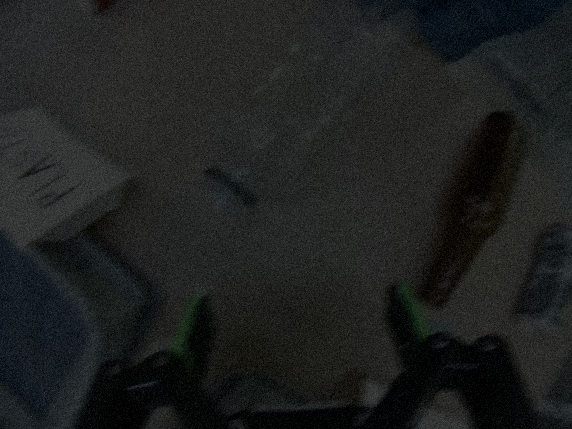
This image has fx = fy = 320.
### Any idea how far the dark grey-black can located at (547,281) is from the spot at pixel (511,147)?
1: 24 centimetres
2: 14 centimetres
2

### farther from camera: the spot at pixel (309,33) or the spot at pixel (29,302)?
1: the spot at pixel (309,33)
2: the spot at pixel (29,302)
1

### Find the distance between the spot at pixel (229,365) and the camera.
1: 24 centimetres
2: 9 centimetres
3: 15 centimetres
1

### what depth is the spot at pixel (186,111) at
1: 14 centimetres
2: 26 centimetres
2

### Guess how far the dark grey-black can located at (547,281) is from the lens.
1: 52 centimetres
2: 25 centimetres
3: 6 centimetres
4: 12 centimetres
2

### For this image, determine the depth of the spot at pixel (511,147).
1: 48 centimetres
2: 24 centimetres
2

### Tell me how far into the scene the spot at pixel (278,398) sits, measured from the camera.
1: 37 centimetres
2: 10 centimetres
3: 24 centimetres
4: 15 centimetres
3

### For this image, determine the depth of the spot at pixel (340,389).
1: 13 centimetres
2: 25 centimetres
2

